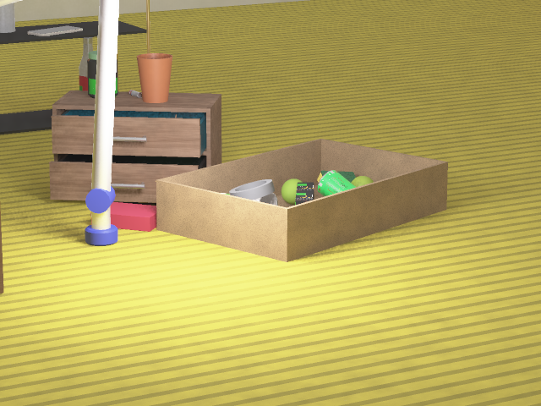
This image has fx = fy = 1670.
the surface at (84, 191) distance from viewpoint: 4.11 m
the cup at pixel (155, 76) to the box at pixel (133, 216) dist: 0.45 m
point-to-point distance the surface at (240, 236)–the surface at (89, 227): 0.35 m
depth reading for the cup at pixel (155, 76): 4.17 m
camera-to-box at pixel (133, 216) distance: 3.88 m
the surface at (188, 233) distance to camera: 3.83 m
